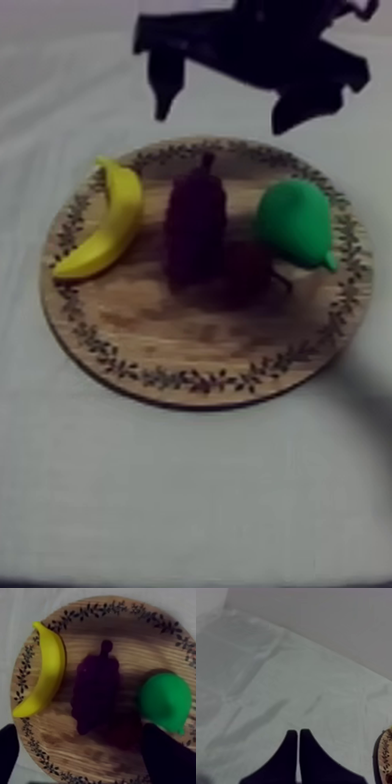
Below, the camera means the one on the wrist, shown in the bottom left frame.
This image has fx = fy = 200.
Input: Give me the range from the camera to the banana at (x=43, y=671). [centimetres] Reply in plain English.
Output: From the lens, the banana at (x=43, y=671) is about 26.9 cm away.
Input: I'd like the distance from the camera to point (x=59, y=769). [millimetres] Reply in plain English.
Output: The range from the camera to point (x=59, y=769) is 306 mm.
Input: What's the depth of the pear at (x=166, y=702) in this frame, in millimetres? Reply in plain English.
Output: The distance from the camera to the pear at (x=166, y=702) is 217 mm.
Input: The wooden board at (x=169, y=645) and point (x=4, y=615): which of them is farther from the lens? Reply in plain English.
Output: Comparing the wooden board at (x=169, y=645) with point (x=4, y=615), the object at greater depth is point (x=4, y=615).
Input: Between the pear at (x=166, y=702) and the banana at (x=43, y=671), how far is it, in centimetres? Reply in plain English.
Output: The actual distance between the banana at (x=43, y=671) and the pear at (x=166, y=702) is close to 16.4 cm.
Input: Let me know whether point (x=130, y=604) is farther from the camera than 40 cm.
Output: No.
